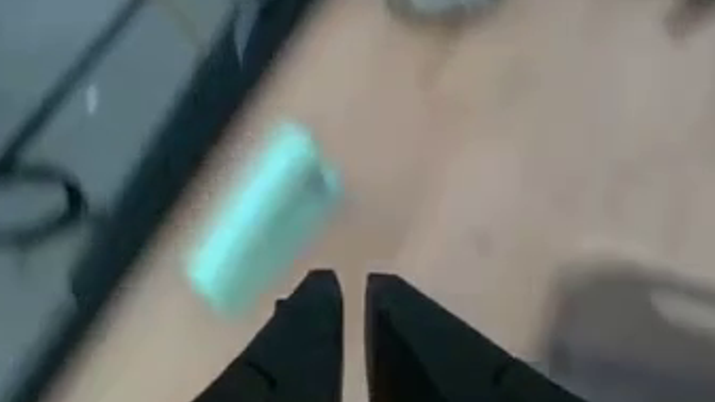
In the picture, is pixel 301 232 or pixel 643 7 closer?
pixel 301 232

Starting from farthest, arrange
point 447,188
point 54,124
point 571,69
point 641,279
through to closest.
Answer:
point 54,124
point 571,69
point 447,188
point 641,279

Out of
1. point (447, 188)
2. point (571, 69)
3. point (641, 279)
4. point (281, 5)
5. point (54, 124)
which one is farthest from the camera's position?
point (54, 124)

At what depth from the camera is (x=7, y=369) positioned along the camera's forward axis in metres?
1.384

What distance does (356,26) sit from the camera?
0.556m

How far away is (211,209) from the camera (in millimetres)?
475

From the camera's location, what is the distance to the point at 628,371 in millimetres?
376

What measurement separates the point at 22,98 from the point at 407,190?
173.0cm

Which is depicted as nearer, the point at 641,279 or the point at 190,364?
the point at 641,279

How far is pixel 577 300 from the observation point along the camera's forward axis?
0.330 meters

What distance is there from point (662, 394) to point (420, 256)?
147 mm

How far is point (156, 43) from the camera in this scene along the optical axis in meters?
1.886

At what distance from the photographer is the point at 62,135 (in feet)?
5.721

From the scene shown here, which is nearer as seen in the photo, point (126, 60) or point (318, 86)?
point (318, 86)

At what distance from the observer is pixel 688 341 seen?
0.343 meters

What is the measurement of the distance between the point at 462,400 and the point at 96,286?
408mm

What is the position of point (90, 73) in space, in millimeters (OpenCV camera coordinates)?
(-757, -361, 1865)

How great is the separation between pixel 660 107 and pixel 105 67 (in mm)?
1696

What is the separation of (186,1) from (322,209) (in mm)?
1696

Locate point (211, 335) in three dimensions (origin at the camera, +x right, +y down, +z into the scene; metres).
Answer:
(-0.091, 0.083, 0.422)

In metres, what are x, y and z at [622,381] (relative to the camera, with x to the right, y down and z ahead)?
(0.135, 0.093, 0.374)

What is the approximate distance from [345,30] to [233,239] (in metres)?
0.227

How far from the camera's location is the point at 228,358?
16.25 inches
